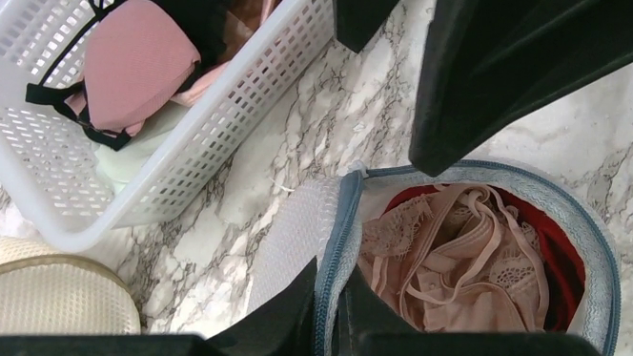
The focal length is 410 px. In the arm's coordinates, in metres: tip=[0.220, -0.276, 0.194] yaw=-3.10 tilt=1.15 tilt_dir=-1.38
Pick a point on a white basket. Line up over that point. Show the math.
White basket: pixel (36, 149)
Where the gripper would land: (384, 282)
Error right in the image ~ -0.316 m
Error up in the image ~ 0.124 m
Image right, in the arm's axes = (cos(yaw), sin(yaw)) = (cos(-3.10), sin(-3.10)) = (-0.999, -0.042)
Image up, in the arm's axes = (-sin(yaw), cos(yaw)) = (0.042, -0.999)
Move = error right * image right + error up * image up = -0.316 * (-0.999, -0.042) + 0.124 * (0.042, -0.999) = (0.321, -0.111) m
Goal = tip + move = (0.220, -0.276) + (0.321, -0.111) = (0.541, -0.387) m
Length of the move = sqrt(0.321**2 + (-0.111)**2) = 0.340 m
Lined up before moving (within 0.02 m)? 0.340 >= 0.02, so no
